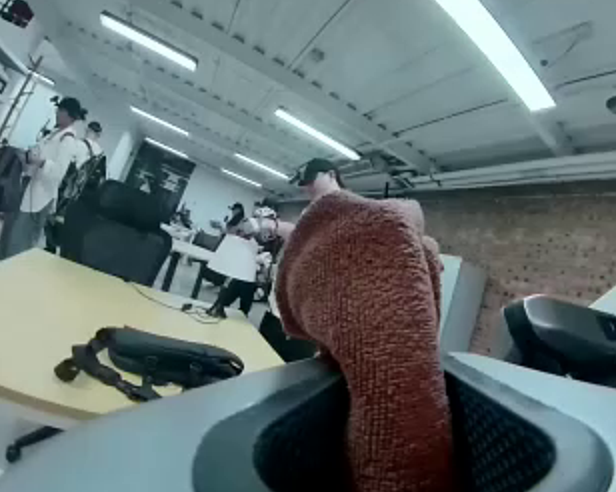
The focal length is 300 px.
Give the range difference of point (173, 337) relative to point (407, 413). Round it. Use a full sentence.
The camera's distance to point (173, 337) is greater than its distance to point (407, 413) by 0.9 metres.
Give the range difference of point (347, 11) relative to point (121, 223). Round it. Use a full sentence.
The camera's distance to point (347, 11) is greater than its distance to point (121, 223) by 0.5 metres.
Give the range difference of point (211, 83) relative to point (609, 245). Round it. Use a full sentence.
The camera's distance to point (211, 83) is greater than its distance to point (609, 245) by 2.5 metres.
